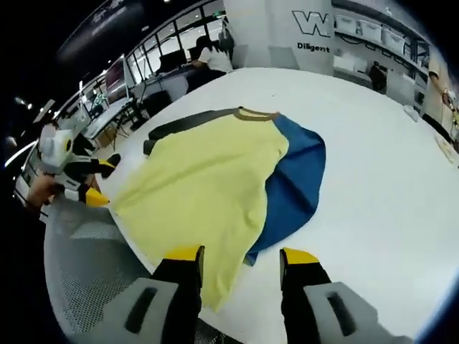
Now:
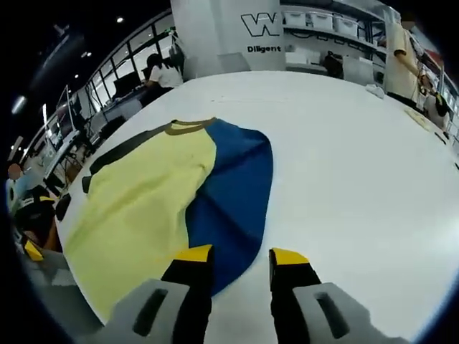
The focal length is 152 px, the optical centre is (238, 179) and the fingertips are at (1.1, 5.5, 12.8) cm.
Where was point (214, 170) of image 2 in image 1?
[281, 161]
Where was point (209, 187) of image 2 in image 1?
[275, 175]
